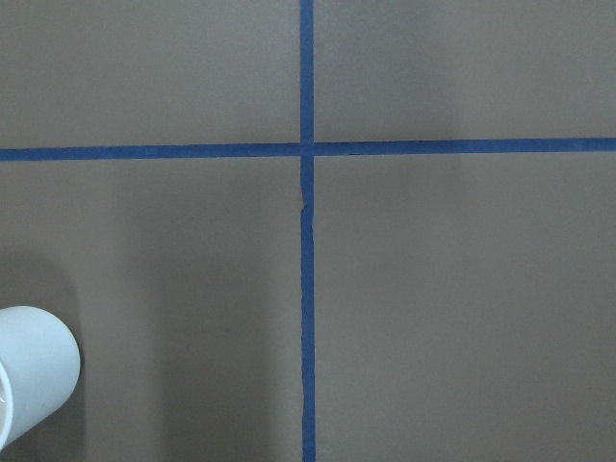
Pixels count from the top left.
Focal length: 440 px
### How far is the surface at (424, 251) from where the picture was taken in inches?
13.3 inches

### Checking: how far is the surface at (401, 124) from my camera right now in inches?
13.3 inches

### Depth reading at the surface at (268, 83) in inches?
13.4 inches

